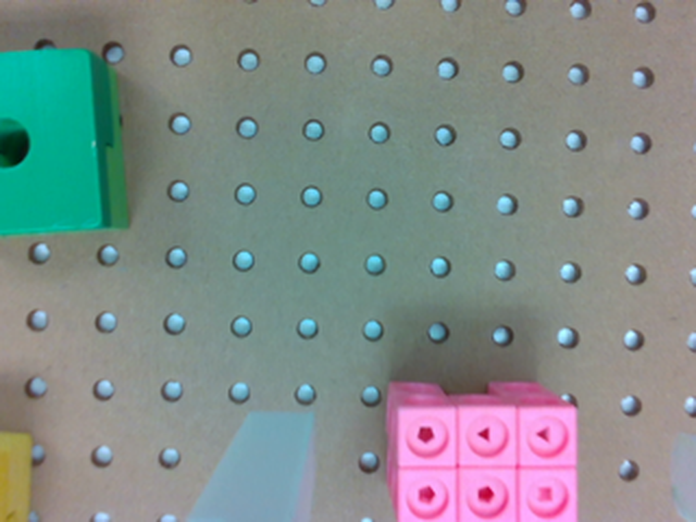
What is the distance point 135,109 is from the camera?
25.4 cm

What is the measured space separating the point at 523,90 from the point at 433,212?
0.06 m

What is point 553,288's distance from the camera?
0.26 m

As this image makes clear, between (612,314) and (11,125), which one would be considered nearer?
(11,125)

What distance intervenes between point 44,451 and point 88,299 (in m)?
0.06

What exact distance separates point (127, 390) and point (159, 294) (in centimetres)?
3.8

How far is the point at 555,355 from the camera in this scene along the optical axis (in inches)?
10.26

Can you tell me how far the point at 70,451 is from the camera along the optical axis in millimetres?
254

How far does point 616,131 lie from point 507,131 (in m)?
0.04

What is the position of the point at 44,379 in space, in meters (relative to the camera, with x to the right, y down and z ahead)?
(-0.115, 0.045, 0.254)

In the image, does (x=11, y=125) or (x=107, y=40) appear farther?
(x=107, y=40)

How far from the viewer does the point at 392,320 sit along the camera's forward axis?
0.26m

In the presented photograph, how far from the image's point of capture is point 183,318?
0.836 ft

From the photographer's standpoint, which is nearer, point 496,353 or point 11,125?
point 11,125

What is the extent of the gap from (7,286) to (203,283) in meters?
0.07

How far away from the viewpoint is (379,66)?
0.26 metres

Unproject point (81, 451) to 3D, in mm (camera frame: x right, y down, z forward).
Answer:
(-101, 73, 254)

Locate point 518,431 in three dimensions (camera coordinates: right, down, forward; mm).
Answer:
(56, 57, 222)

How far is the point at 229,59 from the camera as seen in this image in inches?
10.03

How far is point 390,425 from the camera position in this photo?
0.24 m

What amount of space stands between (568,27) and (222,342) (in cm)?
18.0
